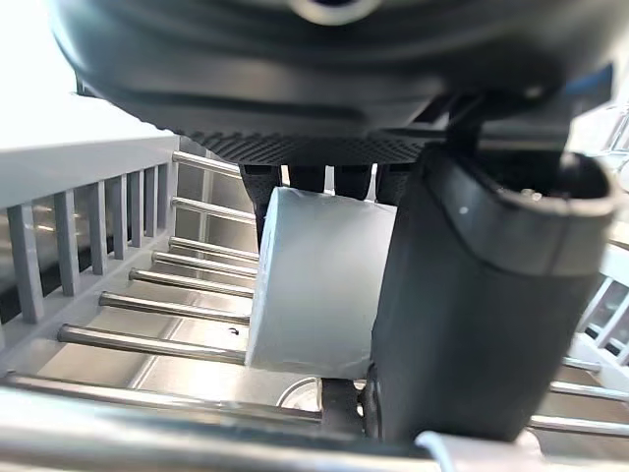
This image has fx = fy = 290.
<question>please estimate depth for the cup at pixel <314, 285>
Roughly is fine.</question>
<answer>82 millimeters</answer>
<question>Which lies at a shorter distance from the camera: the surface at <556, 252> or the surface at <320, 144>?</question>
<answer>The surface at <556, 252></answer>
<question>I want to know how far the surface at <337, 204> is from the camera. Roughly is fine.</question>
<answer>90 millimeters</answer>
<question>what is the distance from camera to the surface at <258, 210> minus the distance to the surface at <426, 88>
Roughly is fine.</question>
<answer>84 millimeters</answer>
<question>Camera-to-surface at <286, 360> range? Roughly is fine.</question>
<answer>85 millimeters</answer>
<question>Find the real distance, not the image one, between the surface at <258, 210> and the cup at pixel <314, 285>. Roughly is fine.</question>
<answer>60 millimeters</answer>
